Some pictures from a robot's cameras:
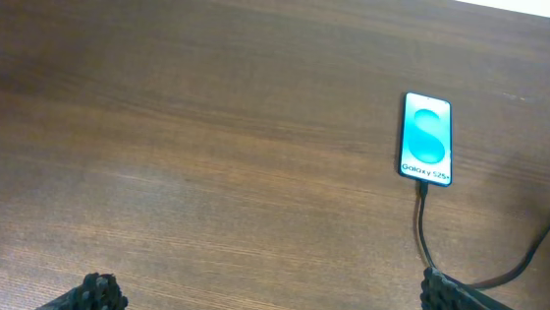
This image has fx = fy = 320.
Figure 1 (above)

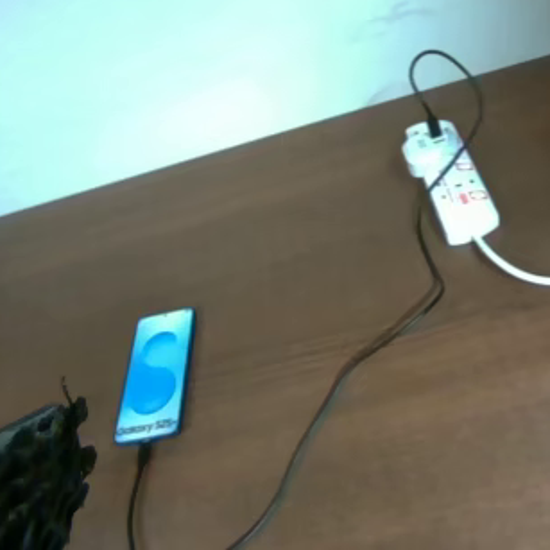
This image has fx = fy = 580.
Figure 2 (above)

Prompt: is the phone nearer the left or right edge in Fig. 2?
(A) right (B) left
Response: B

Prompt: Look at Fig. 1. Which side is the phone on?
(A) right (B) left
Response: A

